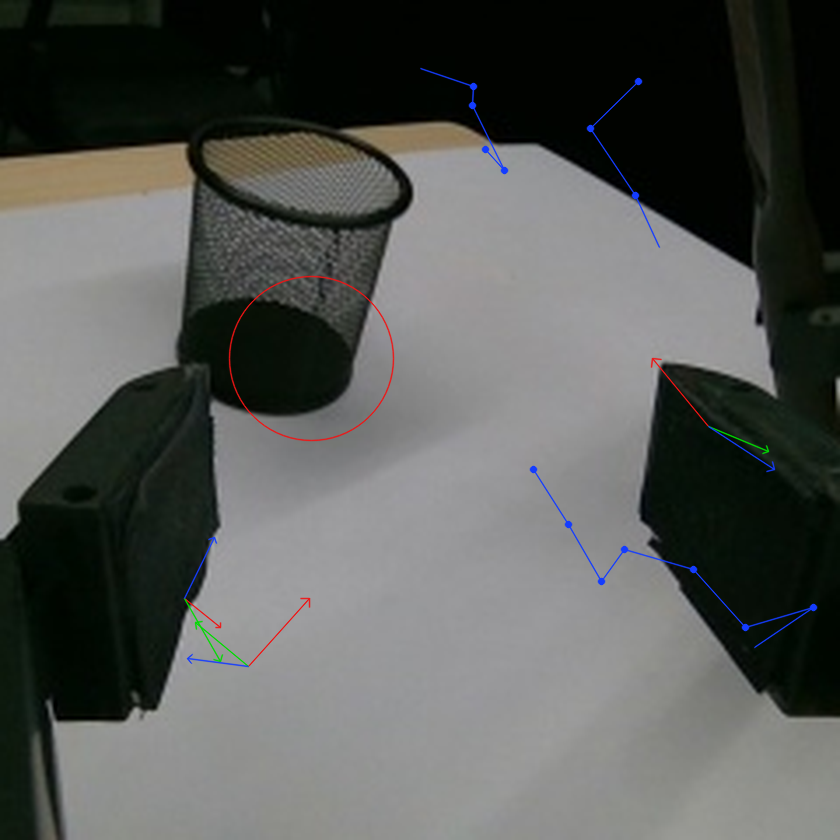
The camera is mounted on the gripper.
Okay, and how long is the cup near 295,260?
0.128 m.
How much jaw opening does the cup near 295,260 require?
0.077 m.
